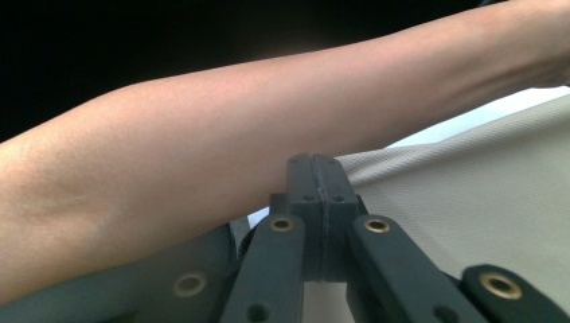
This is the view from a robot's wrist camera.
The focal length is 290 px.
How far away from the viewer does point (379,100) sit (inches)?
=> 6.3 in
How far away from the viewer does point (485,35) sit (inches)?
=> 6.2 in
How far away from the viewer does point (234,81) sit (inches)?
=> 6.3 in
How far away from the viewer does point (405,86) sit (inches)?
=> 6.2 in
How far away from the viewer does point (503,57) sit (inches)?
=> 6.3 in
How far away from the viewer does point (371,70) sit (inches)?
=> 6.2 in
